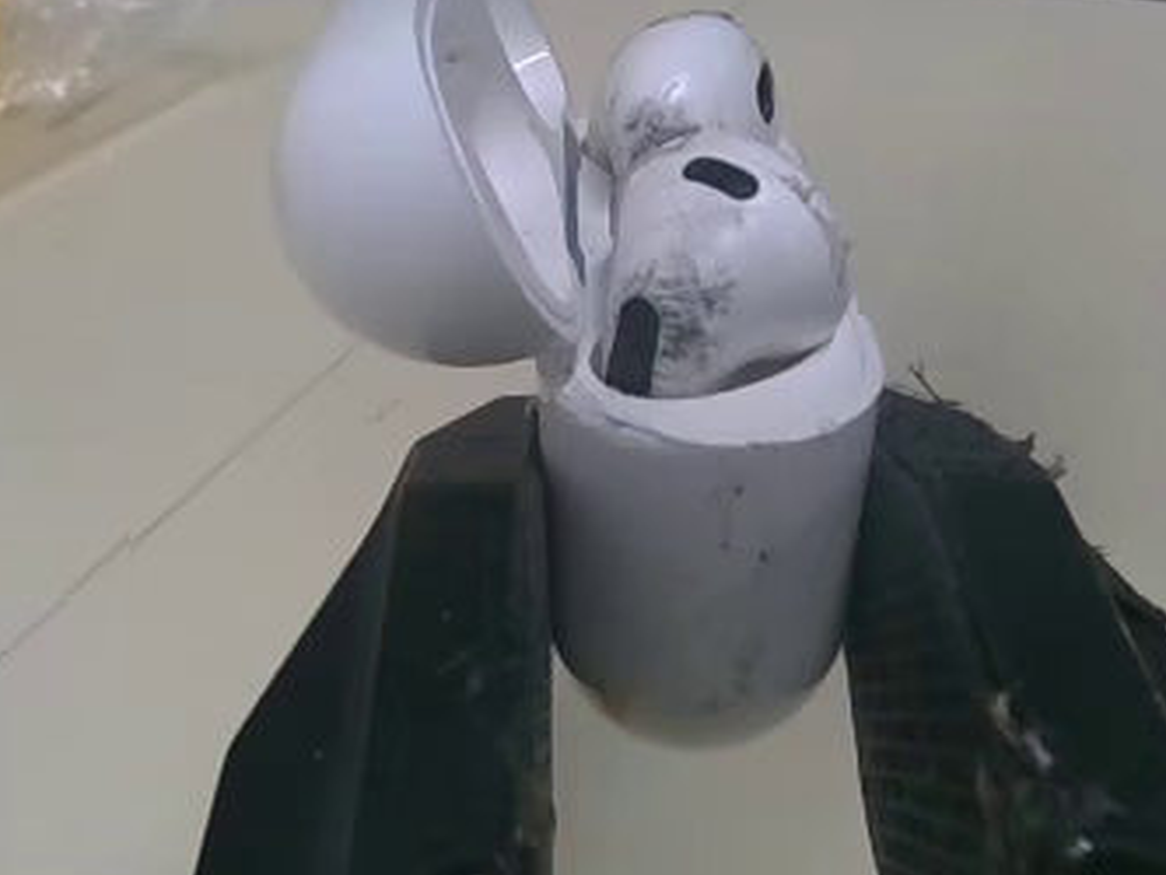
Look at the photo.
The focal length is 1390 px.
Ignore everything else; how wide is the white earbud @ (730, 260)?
Somewhere near 1.3 centimetres.
